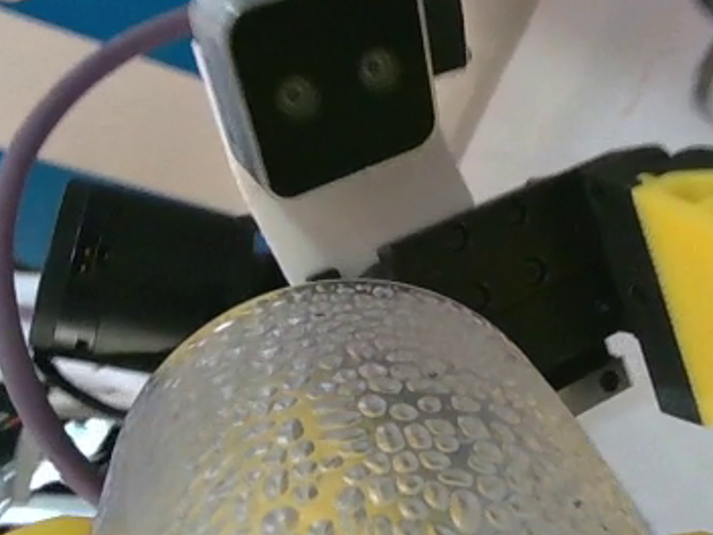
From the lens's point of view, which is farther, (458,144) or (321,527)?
(458,144)

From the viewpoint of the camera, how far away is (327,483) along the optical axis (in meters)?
0.075

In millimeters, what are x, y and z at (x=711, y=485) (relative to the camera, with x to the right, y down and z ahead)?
(198, 121, 431)

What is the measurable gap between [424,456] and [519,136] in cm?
65.7

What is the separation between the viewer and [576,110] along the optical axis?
0.637 meters

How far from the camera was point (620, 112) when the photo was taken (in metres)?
0.586

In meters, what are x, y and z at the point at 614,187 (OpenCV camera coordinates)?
(0.058, -0.018, 0.175)

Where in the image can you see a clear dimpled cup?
(391, 505)

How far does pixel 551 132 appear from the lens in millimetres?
660

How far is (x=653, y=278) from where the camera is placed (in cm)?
17.4

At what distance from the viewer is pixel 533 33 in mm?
727

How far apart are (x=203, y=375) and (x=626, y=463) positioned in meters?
0.454

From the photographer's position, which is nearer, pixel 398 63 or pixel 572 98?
pixel 398 63

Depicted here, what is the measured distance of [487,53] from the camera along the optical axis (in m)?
0.819

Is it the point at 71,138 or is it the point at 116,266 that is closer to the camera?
the point at 116,266

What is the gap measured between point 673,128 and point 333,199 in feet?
1.366

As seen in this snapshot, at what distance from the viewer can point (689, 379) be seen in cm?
17.5

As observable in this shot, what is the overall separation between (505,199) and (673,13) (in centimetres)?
45.5
